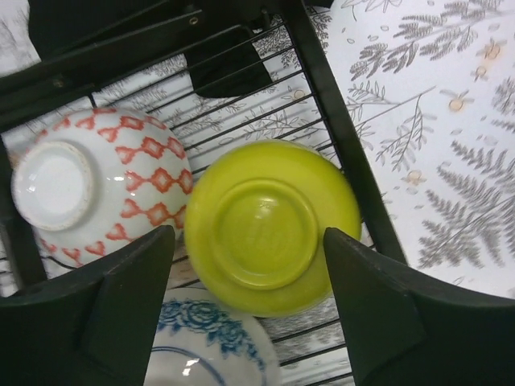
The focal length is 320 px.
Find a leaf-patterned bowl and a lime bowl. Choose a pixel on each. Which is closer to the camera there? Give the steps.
Leaf-patterned bowl: pixel (208, 343), depth ≈ 17.2 cm
Lime bowl: pixel (263, 204), depth ≈ 15.1 cm
Compare the depths: 15.1 < 17.2
Closer to the camera: lime bowl
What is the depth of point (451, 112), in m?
0.215
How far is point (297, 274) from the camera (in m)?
0.148
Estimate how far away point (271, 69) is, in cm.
23.5
